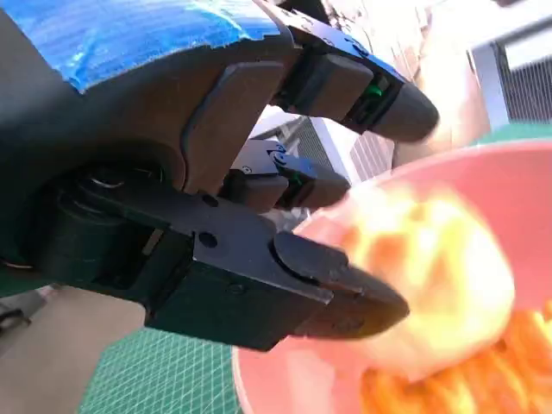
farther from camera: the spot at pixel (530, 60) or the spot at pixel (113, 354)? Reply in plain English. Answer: The spot at pixel (530, 60), it's more distant.
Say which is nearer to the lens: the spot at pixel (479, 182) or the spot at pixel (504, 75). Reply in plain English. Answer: The spot at pixel (479, 182) is nearer.
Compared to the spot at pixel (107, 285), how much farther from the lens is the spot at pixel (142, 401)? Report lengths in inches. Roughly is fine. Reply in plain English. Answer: It's 9 inches farther away.
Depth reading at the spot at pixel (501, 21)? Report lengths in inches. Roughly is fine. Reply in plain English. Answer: It's 27 inches away.
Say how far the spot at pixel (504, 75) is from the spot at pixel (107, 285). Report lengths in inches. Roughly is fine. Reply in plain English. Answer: 40 inches or so.
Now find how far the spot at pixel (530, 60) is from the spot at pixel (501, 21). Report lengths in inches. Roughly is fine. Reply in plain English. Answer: roughly 4 inches
